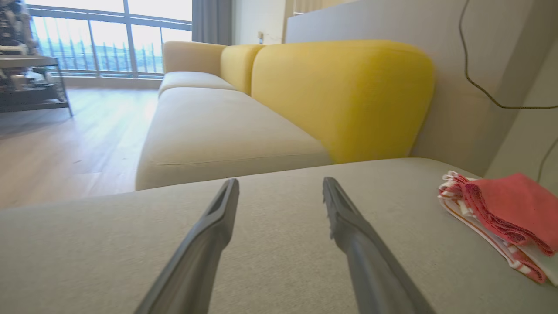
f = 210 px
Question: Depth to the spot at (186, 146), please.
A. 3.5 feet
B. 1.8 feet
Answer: B

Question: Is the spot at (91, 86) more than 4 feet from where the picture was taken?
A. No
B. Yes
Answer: B

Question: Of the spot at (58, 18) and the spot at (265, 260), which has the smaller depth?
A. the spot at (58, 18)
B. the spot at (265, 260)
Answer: B

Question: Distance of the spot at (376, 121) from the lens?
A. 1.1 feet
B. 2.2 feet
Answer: B

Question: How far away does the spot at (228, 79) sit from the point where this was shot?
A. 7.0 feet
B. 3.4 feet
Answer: A

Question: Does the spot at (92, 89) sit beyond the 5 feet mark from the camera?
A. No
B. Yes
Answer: B

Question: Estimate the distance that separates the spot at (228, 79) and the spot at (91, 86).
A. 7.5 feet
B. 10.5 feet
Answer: A

